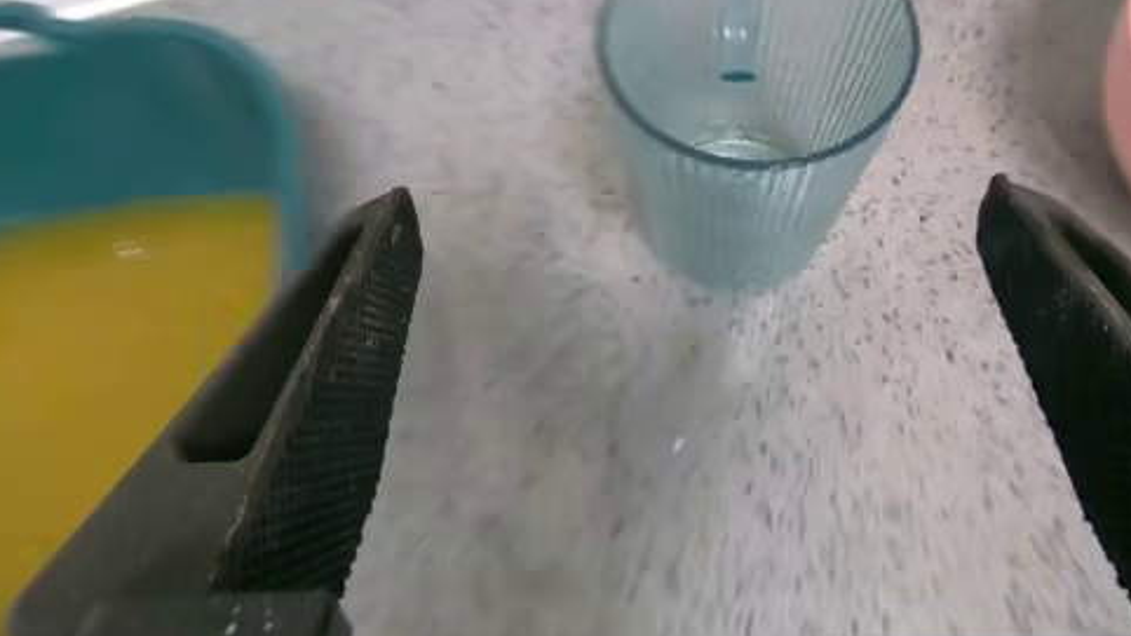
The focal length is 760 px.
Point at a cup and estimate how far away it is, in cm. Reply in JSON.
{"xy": [756, 88], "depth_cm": 28.0}
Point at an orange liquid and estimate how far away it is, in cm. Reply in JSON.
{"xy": [69, 360], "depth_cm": 28.4}
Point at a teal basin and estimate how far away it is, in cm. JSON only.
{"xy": [48, 78], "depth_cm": 25.8}
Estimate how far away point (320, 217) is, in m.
0.307
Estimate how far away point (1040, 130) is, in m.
0.303
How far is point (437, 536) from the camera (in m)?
0.253
